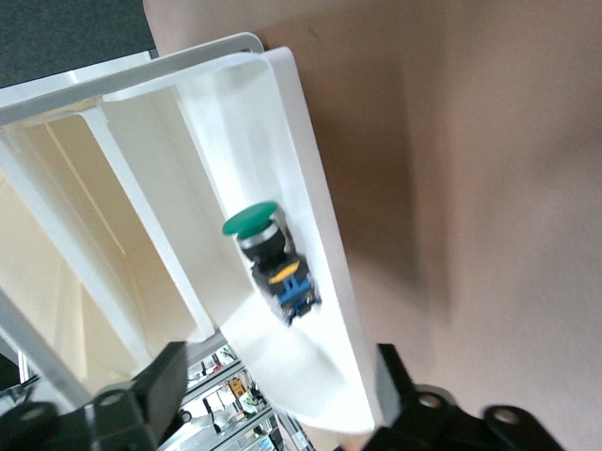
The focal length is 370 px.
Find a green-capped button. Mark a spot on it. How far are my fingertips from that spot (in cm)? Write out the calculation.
Where the fingertips would meet: at (281, 367), depth ~ 16.4 cm
Green-capped button: at (251, 221), depth ~ 28.9 cm
Forward = object depth - fingertip depth = 28.9 - 16.4 = 12.5 cm
Right of the fingertips ~ -3.1 cm
Down from the fingertips ~ -6.9 cm
Total distance = sqrt(forward**2 + right**2 + down**2) = sqrt(12.5**2 + (-3.1)**2 + (-6.9)**2) = 14.6 cm
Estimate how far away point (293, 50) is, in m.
0.29
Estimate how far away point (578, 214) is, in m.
0.16
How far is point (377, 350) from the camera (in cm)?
14.7
